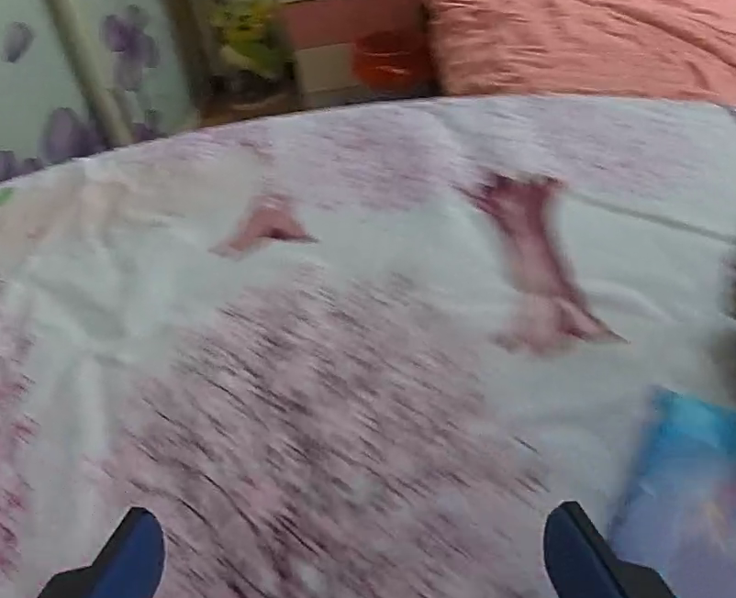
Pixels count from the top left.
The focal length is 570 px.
depth order point (411, 125) vs point (258, 81) - farther: point (258, 81)
point (330, 364)–point (103, 512) distance: 0.08 meters
point (1, 577) camera distance: 0.12 meters
camera range to point (578, 561): 0.09 meters
depth reading for point (103, 512): 0.13 meters
distance point (258, 81) to point (1, 577): 1.91 meters
point (123, 587)/point (330, 364) closer to camera: point (123, 587)
point (123, 587) → point (411, 125) length: 0.22 meters
